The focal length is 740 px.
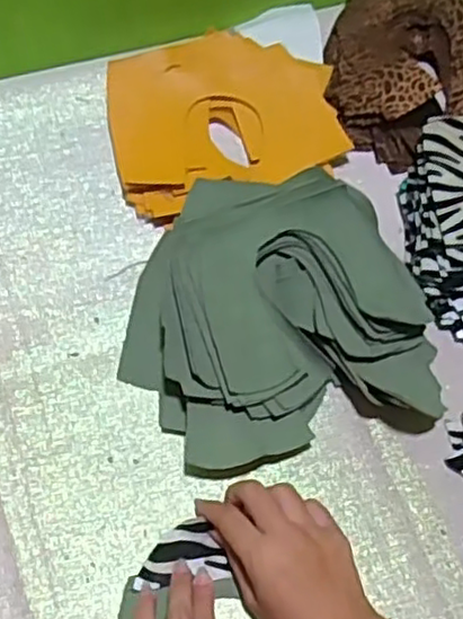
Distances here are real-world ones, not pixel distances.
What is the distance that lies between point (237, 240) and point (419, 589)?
26.5 centimetres

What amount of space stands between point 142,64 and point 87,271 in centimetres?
18.0

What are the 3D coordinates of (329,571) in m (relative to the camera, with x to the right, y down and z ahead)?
(0.059, 0.156, 0.429)

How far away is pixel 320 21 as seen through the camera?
690 millimetres

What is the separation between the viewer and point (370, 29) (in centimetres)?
66.0

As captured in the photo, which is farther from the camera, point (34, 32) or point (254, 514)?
point (34, 32)

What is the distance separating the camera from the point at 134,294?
553 mm

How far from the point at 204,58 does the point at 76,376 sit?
0.293m

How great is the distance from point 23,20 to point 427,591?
0.538 m

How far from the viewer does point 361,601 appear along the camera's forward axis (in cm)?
43.0

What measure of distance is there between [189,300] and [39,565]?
20.4cm

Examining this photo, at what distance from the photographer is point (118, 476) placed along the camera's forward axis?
497mm

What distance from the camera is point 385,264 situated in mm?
549

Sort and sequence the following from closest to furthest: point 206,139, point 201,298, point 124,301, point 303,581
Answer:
point 303,581
point 201,298
point 124,301
point 206,139

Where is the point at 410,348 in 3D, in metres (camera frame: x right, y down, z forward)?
(0.129, 0.029, 0.535)

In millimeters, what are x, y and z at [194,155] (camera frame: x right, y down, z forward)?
(-30, -121, 597)

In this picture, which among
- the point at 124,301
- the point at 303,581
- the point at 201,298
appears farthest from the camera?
the point at 124,301

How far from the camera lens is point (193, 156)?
23.48 inches

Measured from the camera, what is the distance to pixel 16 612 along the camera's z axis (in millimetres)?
450

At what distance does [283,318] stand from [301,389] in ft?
0.168

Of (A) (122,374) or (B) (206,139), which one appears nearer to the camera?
(A) (122,374)

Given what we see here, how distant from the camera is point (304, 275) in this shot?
0.538 m

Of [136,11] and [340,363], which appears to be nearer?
[340,363]
